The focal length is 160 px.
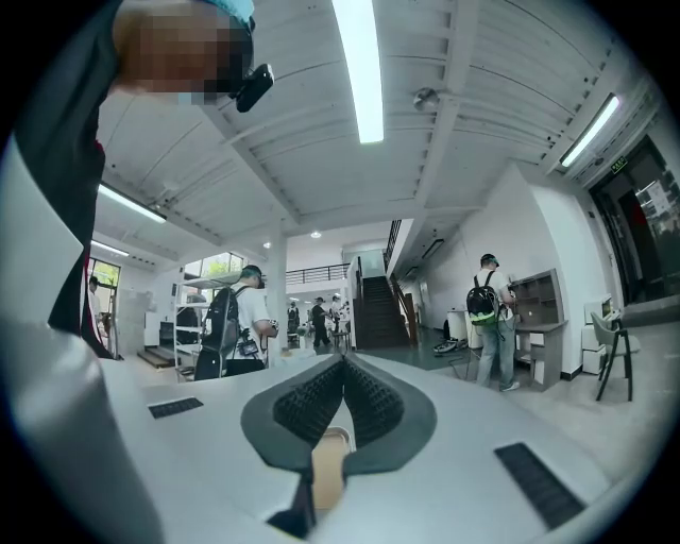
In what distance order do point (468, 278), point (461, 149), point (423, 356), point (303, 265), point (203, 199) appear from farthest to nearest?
point (303, 265)
point (468, 278)
point (423, 356)
point (203, 199)
point (461, 149)

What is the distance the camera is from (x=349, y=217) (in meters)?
2.738

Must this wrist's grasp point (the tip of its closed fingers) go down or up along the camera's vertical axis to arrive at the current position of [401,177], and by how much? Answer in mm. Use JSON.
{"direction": "up", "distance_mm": 1506}

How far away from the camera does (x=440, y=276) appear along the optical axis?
192.25 inches

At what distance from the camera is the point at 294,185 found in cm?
218.6

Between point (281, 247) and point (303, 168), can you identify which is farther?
point (281, 247)

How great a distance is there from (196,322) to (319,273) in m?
5.052

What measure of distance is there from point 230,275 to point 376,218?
2.742 m

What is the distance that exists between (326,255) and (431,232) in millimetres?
4458

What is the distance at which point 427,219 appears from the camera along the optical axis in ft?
10.714

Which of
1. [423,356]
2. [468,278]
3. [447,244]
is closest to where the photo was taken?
[423,356]

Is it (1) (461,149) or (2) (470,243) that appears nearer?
(1) (461,149)

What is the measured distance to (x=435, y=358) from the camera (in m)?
2.480

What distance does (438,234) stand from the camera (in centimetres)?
393.7

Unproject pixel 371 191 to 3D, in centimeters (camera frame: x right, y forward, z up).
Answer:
(48.6, 244.3, 133.1)

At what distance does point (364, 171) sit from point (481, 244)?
274.0cm

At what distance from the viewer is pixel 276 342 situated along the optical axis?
2272 millimetres

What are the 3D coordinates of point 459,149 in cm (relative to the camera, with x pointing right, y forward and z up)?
(158.9, 155.0, 167.0)

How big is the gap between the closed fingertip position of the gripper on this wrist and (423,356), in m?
3.457

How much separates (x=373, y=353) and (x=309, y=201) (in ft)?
11.749

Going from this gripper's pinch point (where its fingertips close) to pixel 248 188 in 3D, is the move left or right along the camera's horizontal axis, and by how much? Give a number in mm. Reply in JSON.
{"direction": "left", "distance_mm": 1422}

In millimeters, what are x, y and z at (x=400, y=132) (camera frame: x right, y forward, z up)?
(676, 1448, 1633)

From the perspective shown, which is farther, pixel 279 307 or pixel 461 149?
pixel 279 307

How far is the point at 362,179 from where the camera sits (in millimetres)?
2182

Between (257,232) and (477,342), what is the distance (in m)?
4.927

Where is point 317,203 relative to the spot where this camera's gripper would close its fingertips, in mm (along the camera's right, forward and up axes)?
(-417, 2532, 1260)

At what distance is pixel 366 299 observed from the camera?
6.514 metres
